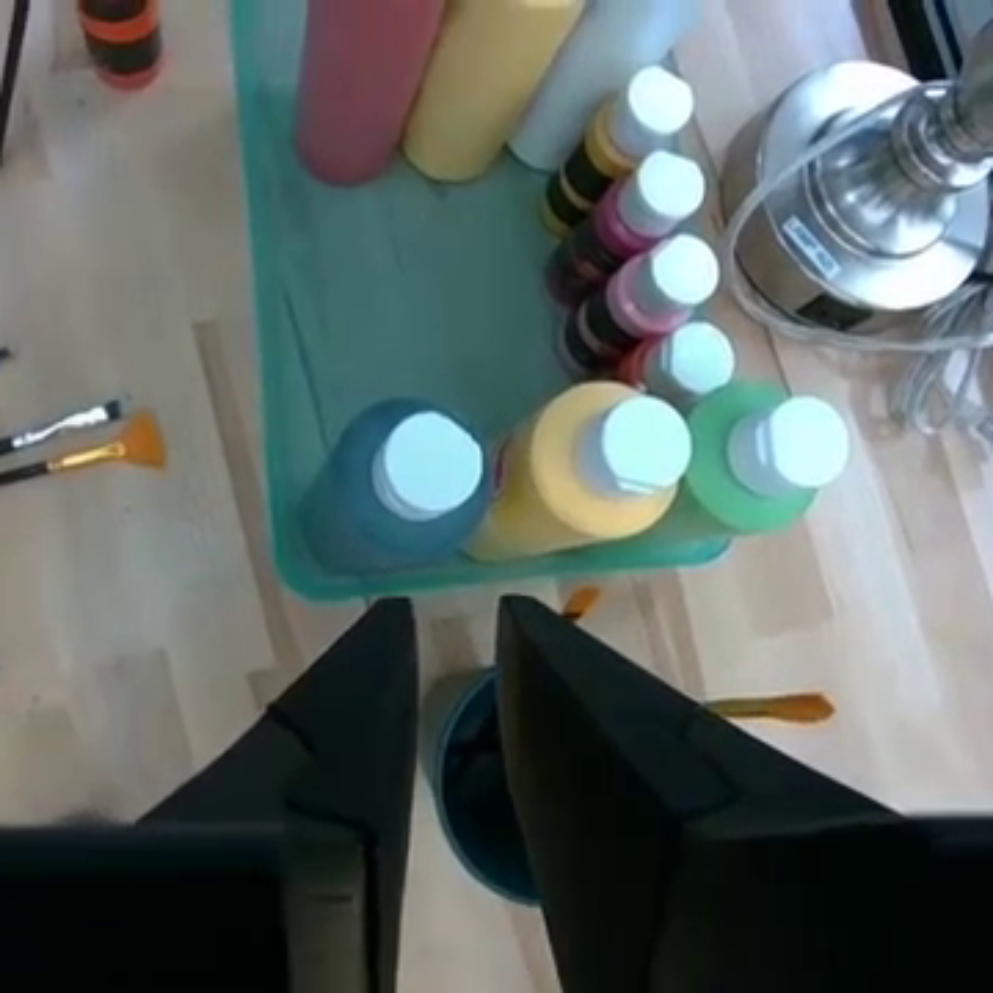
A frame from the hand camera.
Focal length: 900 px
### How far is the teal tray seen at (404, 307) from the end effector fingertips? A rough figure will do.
Around 325 mm to the teal tray seen at (404, 307).

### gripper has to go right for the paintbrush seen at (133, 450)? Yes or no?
no

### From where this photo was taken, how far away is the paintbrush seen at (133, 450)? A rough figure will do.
About 388 mm from the camera.

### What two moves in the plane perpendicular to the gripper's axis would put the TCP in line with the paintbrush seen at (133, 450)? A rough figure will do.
To center the paintbrush seen at (133, 450) on the tool axis, the gripper moves 122 mm to the left and 66 mm down.

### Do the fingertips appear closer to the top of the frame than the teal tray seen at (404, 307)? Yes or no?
No.

